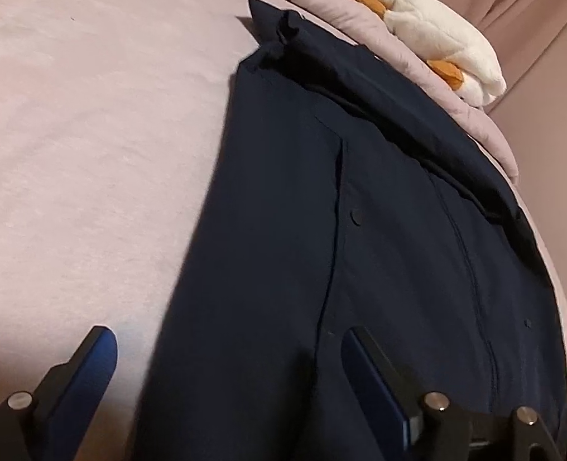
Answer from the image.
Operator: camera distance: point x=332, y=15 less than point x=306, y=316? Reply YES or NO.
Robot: NO
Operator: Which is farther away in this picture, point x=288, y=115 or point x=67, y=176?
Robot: Point x=288, y=115
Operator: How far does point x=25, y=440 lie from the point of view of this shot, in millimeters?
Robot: 46 millimetres
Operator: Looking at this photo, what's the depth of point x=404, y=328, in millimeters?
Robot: 183 millimetres
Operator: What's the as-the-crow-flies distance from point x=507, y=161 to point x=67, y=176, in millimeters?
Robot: 1177 millimetres
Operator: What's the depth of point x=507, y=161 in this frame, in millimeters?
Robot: 933 millimetres
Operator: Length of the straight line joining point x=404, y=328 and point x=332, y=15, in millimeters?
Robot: 757 millimetres
